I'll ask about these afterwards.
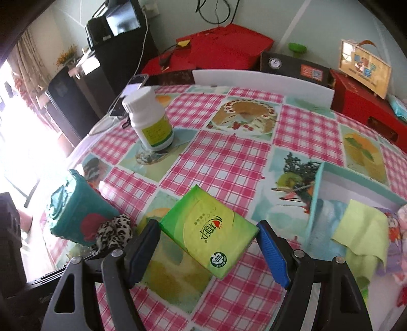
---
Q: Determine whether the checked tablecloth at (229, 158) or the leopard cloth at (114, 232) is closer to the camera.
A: The leopard cloth.
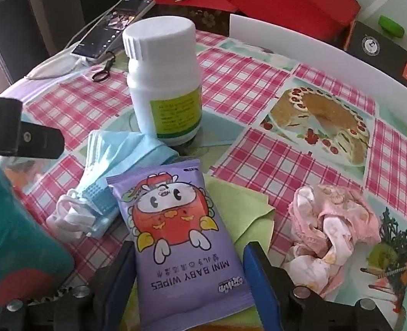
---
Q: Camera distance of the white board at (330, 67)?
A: It's 32.2 cm away.
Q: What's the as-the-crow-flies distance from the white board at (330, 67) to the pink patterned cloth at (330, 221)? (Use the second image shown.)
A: Around 29.9 cm.
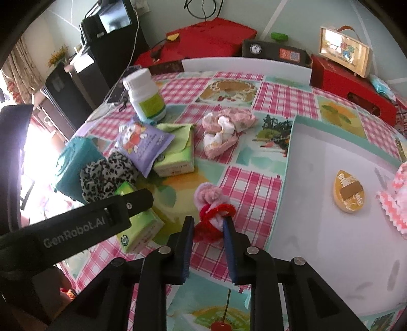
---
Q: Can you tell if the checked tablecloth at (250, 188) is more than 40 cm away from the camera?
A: no
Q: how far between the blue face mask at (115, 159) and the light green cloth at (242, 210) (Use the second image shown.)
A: Approximately 9.7 cm.
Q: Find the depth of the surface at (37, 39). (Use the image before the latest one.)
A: About 47.5 cm.
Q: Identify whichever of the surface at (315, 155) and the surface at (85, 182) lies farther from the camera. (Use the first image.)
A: The surface at (315, 155) is further away.
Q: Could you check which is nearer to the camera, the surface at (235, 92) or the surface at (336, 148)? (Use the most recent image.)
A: The closer one is the surface at (336, 148).
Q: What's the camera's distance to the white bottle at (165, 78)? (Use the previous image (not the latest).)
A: 15.5 cm from the camera.
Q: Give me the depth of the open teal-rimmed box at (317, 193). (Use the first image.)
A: Somewhere near 13.0 cm.
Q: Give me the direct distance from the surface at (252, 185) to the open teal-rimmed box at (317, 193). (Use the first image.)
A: Looks like 8.0 cm.
